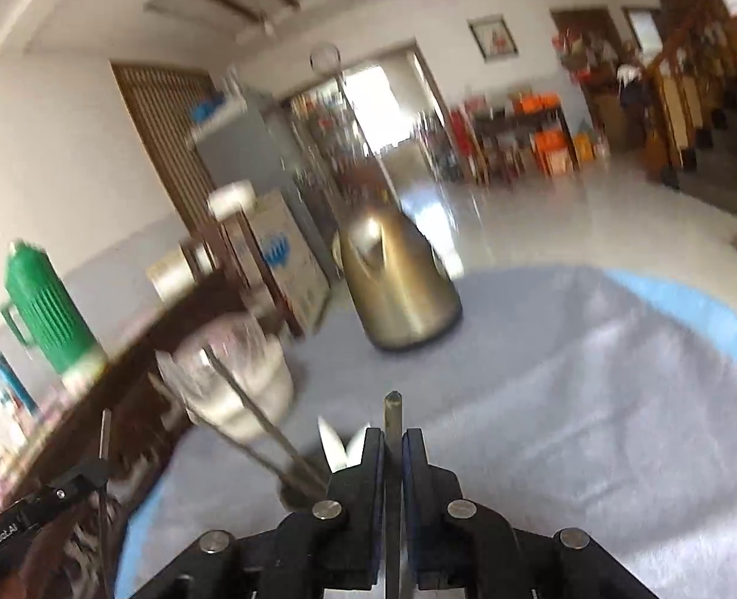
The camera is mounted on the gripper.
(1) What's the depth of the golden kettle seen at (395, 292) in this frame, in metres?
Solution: Approximately 0.501 metres
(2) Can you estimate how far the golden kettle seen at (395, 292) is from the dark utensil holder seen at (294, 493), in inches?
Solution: Approximately 12.2 inches
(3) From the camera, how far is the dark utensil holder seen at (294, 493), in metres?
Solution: Approximately 0.253 metres
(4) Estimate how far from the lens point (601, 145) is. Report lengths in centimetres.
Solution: Approximately 332.9 centimetres
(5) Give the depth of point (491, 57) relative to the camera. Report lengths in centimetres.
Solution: Approximately 353.8 centimetres
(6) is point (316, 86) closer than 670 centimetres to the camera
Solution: Yes
